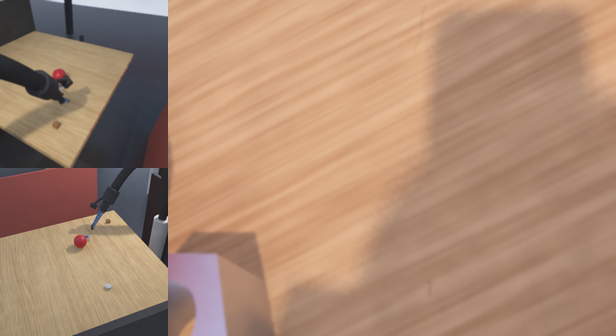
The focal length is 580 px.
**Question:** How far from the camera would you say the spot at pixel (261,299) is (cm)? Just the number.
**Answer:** 15.4

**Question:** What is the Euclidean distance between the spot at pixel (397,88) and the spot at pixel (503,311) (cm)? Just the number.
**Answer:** 7.8

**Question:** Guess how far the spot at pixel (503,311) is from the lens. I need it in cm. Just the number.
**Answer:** 12.9

